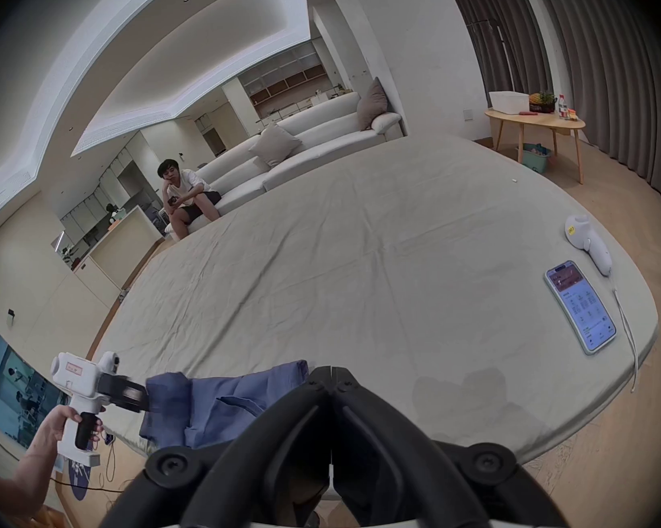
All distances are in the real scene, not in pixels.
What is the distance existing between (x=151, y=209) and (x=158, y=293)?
527.9 cm

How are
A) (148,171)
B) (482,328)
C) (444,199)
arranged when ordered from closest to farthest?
(482,328) < (444,199) < (148,171)

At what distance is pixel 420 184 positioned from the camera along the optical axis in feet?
1.881

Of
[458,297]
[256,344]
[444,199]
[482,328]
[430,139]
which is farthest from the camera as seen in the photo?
[430,139]

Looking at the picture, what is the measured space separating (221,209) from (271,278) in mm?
1936

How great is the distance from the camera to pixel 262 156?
2190 millimetres

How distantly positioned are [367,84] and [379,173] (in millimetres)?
3250

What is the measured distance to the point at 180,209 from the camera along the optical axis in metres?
2.070

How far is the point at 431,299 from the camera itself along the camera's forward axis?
1.065ft

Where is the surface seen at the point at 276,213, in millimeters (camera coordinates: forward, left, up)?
(818, 198, 189)

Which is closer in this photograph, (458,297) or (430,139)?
(458,297)

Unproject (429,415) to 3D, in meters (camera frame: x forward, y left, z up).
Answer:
(0.214, -0.117, -0.177)

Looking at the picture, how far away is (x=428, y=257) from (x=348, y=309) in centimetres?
16.9

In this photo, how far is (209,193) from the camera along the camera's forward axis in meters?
2.175

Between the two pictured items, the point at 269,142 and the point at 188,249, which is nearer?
the point at 188,249

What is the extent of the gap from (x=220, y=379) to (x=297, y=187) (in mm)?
817

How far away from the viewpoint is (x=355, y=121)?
204.7 cm

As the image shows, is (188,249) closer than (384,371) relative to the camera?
No

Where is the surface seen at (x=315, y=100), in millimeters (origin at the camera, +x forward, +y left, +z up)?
(3140, 240, 2675)

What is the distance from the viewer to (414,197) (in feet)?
1.755

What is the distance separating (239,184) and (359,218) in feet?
7.578

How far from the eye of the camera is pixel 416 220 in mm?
469

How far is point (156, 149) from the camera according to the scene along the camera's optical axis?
3.711 meters
